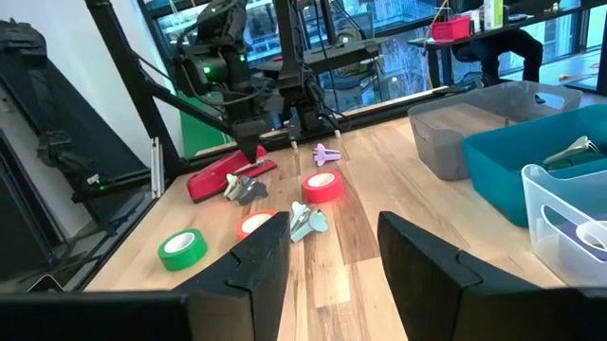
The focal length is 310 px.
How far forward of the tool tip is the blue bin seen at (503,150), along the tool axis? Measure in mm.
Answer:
288 mm
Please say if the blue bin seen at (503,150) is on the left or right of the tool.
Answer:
Right
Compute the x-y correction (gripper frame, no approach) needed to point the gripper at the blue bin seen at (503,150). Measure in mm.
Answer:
Right: 244 mm, then down: 59 mm
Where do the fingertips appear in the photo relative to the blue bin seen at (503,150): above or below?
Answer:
Below
